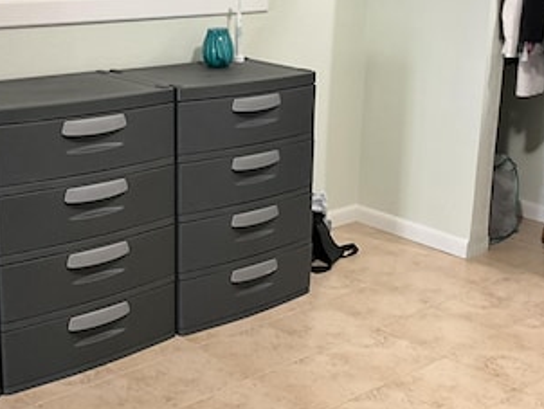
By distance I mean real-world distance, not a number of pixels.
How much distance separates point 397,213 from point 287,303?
986 mm

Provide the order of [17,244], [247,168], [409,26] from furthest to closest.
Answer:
[409,26] → [247,168] → [17,244]

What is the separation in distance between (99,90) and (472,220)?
1811 millimetres

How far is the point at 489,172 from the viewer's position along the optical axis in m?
4.08

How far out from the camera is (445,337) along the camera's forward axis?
3.33m

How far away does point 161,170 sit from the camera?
3.08 meters

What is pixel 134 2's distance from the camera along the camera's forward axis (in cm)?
339

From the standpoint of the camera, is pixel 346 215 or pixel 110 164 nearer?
pixel 110 164

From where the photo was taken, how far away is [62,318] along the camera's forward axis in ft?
9.68

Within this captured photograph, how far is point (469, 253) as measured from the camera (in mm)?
4100

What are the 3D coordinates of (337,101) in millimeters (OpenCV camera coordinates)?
(295, -462, 4285)

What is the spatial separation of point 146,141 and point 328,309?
0.99 meters

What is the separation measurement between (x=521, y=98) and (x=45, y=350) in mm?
2611

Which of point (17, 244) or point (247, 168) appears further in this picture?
point (247, 168)

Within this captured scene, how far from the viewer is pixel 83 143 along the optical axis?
287cm

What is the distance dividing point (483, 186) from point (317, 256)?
78 centimetres

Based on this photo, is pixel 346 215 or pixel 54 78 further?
pixel 346 215

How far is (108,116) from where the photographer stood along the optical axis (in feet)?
9.51

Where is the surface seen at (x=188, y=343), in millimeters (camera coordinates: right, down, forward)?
(-279, 462, 3247)

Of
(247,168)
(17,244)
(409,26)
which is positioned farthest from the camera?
(409,26)

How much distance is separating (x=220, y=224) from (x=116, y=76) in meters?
0.61

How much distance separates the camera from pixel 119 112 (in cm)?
293

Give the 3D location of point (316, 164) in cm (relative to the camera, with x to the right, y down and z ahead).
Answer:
(20, -18, 428)
